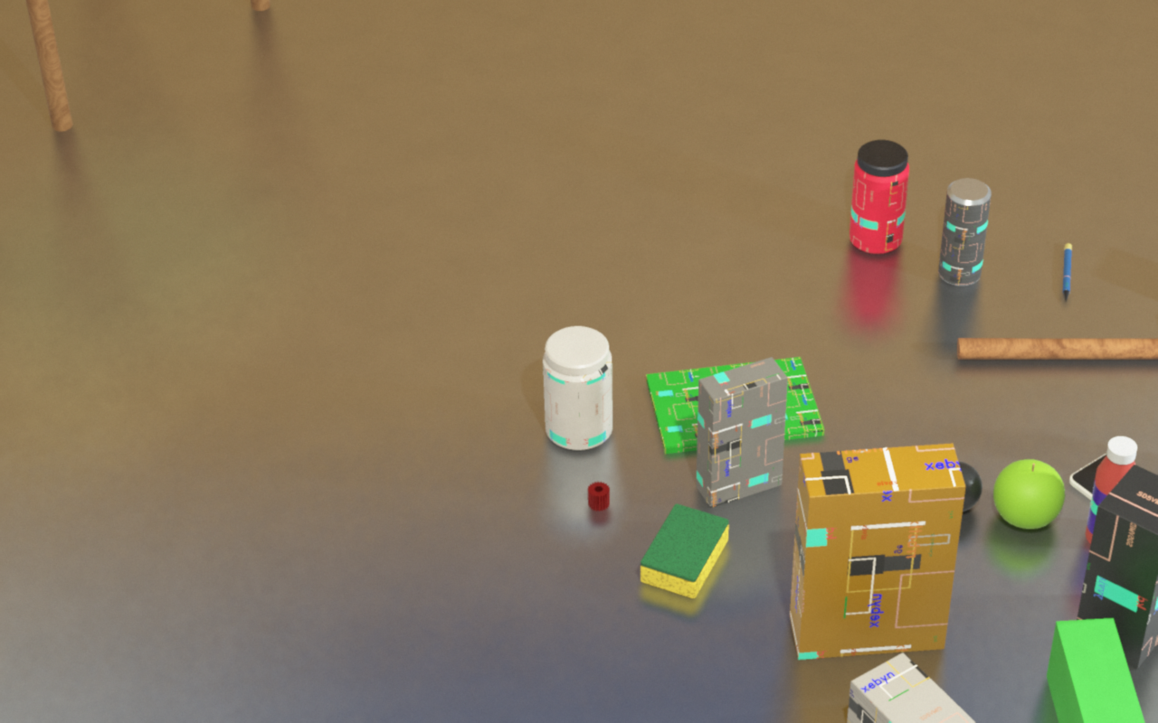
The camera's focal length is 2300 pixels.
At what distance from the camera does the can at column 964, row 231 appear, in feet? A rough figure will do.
9 feet.

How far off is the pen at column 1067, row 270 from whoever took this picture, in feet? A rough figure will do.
Depth: 9 feet.

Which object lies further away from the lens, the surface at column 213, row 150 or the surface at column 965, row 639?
The surface at column 213, row 150, by depth.

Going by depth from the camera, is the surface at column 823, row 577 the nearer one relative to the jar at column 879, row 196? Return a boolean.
True

